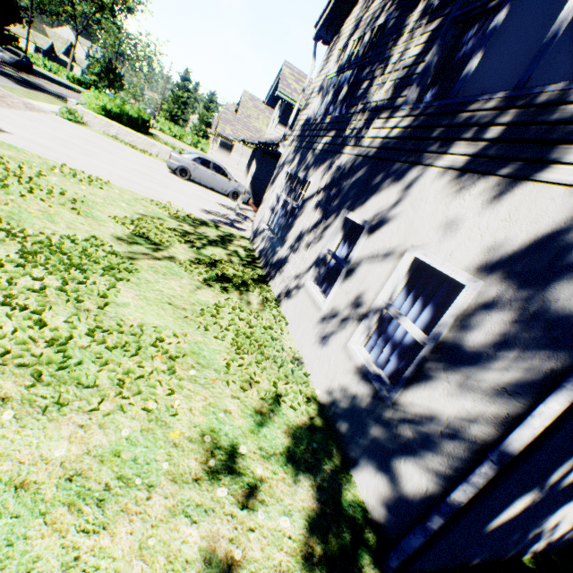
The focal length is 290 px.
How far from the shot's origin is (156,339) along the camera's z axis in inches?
149

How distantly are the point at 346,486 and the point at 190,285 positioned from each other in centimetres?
420

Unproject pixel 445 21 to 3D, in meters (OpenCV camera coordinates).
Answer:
(2.37, -3.96, 4.27)

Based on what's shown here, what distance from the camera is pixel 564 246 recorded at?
2.20 m

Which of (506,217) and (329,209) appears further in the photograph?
(329,209)

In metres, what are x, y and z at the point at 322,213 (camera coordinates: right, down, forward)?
(0.76, -1.53, 6.02)

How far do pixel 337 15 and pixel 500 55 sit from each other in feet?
17.5

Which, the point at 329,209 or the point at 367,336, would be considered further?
the point at 329,209

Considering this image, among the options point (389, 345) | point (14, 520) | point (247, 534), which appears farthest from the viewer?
point (389, 345)

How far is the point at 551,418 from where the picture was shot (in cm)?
192

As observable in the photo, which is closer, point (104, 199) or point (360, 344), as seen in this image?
point (360, 344)

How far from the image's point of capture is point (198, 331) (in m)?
4.45

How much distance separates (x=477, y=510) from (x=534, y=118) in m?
3.46

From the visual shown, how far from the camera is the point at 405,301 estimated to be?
3734 mm

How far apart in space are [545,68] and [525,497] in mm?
7893

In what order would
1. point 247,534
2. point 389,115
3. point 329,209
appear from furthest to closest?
point 329,209, point 389,115, point 247,534

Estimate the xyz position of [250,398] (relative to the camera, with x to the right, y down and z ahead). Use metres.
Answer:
(-0.47, 1.45, 3.69)

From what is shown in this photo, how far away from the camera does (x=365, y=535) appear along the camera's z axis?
2.79 m

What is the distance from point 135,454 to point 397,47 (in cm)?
722

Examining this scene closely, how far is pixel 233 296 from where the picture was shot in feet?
19.8

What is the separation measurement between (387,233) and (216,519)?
3.74 metres

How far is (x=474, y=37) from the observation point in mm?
4137

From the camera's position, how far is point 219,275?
6699mm
